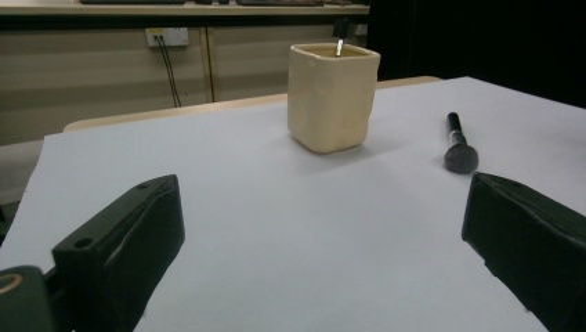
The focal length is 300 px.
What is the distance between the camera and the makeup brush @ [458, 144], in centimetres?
33.2 cm.
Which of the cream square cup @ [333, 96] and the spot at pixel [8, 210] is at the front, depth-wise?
The cream square cup @ [333, 96], by the look of it.
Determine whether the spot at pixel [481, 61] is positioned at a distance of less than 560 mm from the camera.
no
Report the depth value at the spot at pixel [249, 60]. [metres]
The spot at pixel [249, 60] sits about 1.564 m away.
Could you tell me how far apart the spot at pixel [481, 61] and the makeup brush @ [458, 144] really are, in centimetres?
That's roughly 104.4 cm.
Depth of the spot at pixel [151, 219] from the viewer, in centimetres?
Depth: 7.4 cm.
